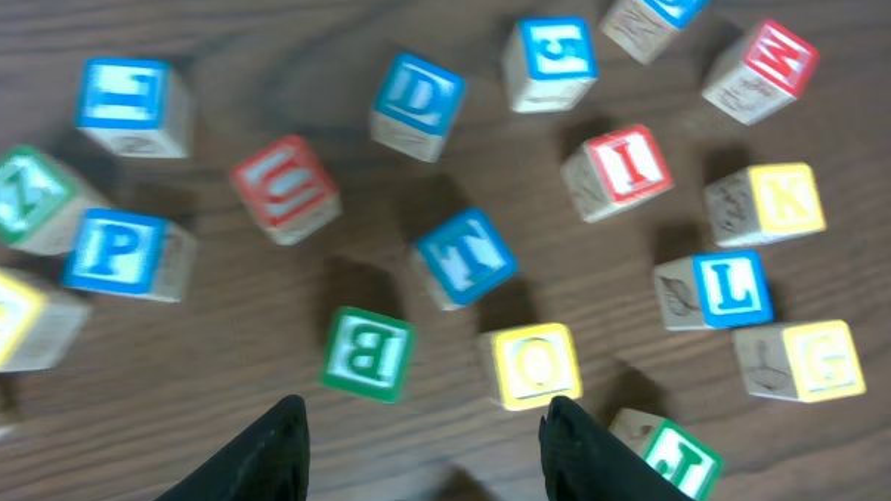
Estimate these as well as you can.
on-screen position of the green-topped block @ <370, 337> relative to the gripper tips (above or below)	Above
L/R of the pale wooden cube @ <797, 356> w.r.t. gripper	Right
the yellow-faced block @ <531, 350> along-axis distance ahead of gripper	7.5 centimeters
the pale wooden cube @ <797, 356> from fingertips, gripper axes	15.1 centimeters right, then 4.8 centimeters down, then 8.3 centimeters forward
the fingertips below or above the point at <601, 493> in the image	Above
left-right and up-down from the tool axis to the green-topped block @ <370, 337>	1.8 centimeters left, then 3.3 centimeters down
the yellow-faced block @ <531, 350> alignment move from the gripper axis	4.2 centimeters right, then 3.9 centimeters down
